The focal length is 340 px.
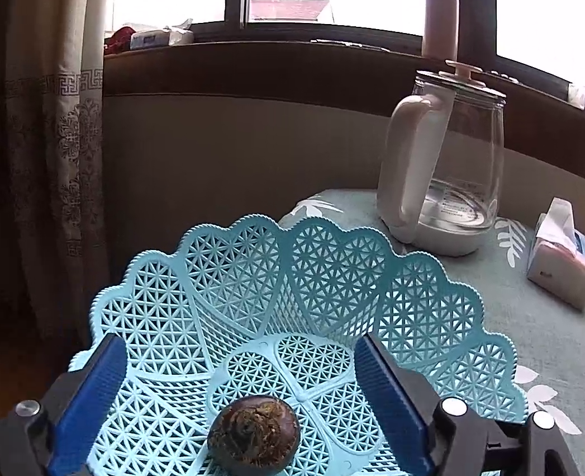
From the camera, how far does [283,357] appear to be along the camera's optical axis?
7.92 inches

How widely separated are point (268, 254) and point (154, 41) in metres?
0.679

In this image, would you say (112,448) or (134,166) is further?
(134,166)

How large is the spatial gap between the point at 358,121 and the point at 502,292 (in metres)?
0.385

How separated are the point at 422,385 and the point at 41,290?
1.125 meters

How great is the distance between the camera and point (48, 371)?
86.9cm

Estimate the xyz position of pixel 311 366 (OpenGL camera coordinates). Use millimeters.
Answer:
(13, -77, -199)

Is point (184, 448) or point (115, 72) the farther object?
point (115, 72)

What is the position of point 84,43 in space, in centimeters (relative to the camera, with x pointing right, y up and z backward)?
(-44.5, 44.7, -57.9)

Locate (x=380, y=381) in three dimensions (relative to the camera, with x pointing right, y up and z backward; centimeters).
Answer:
(2.8, -4.2, -9.5)

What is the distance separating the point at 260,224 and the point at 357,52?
44.7 cm

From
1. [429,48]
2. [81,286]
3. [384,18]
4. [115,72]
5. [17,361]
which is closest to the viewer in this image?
[429,48]

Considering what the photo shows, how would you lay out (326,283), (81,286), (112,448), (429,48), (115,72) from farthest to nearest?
(81,286), (115,72), (429,48), (326,283), (112,448)

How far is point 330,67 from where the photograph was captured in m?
0.552

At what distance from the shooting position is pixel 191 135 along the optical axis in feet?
2.289

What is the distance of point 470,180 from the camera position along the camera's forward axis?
0.352 metres

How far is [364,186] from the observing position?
61.0cm

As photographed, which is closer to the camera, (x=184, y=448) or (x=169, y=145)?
(x=184, y=448)

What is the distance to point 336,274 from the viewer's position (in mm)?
238

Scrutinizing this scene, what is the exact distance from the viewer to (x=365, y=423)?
0.548 feet

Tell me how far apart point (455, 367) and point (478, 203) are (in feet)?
0.808

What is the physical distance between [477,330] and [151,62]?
786 millimetres

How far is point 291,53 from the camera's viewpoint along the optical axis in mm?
566
